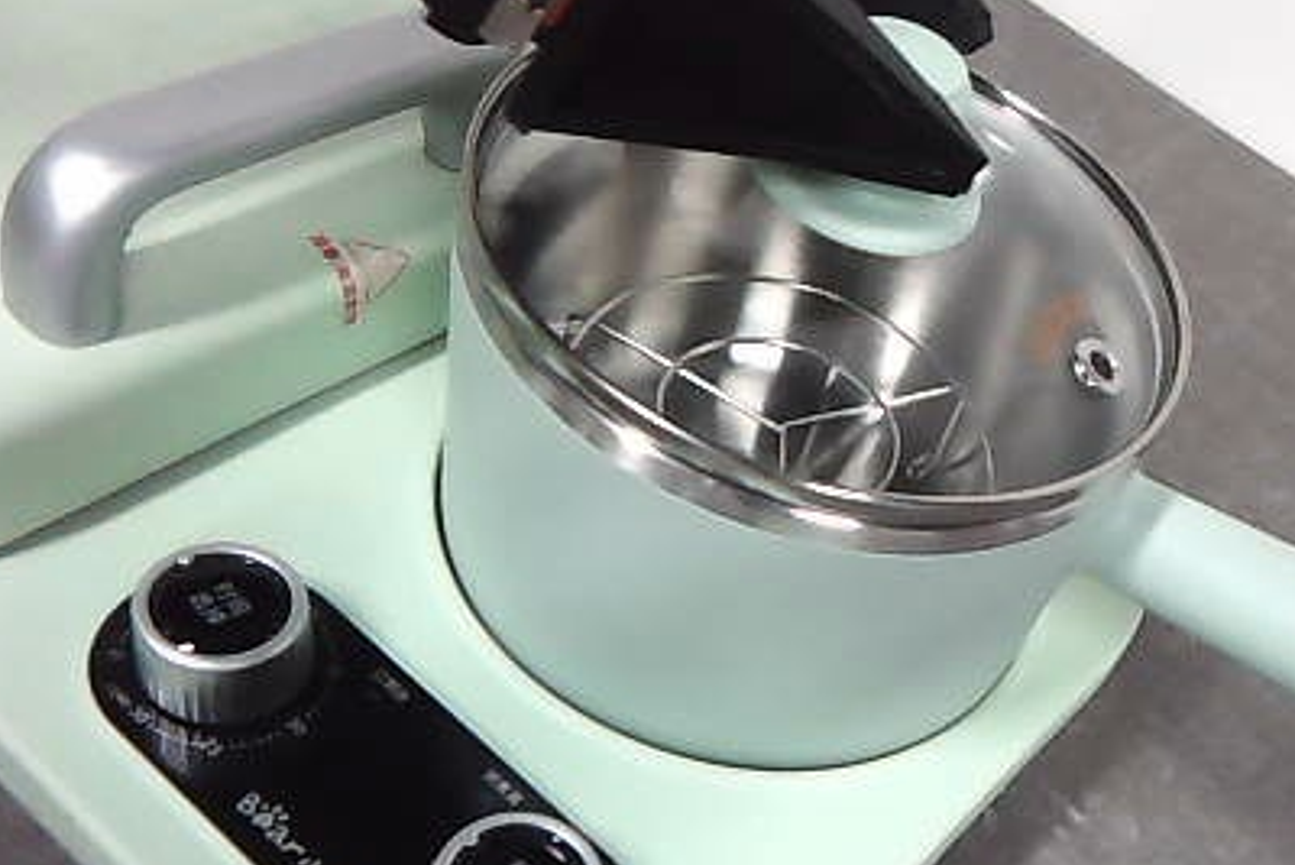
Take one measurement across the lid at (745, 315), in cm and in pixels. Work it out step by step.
True span ≈ 15.0 cm
Edge pixels: (484, 317), (1183, 312)
Span in the image = √((1183 - 484)² + (317 - 312)²) = 699 px
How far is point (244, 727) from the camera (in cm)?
29.8
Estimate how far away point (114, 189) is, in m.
0.29
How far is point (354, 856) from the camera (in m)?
0.29
